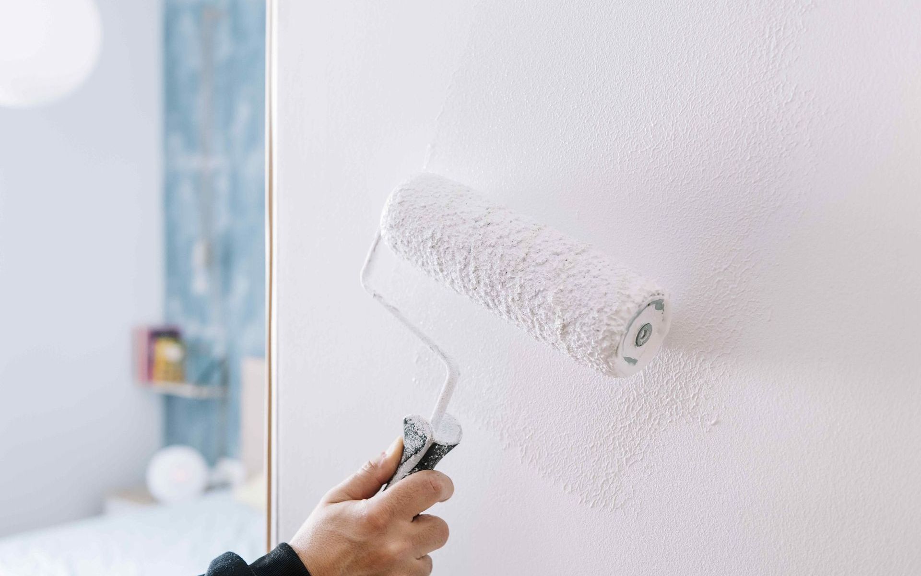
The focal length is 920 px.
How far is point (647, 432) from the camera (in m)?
0.644
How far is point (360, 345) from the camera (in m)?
0.819
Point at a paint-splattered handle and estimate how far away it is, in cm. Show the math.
Location: (420, 448)
Edge pixels: (386, 488), (446, 415)
Apparent size = √((446 − 386)² + (488 − 415)²) = 94 px
Physical size ≈ 6.9 cm
Distance = focal length × physical size / apparent size = 920 × 6.9 / 94 = 67.5 cm
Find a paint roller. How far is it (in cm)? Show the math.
Location: (513, 292)
Edge pixels: (372, 242), (659, 341)
Apparent size = √((659 − 372)² + (341 − 242)²) = 304 px
Physical size ≈ 19.8 cm
Distance = focal length × physical size / apparent size = 920 × 19.8 / 304 = 59.9 cm
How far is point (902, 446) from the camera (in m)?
0.554
